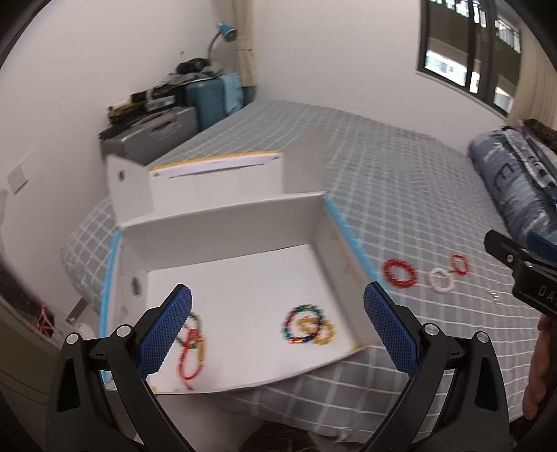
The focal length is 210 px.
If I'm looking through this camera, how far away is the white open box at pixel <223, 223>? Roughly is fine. 319 mm
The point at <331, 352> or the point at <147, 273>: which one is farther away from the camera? the point at <147, 273>
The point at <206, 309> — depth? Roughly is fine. 311 mm
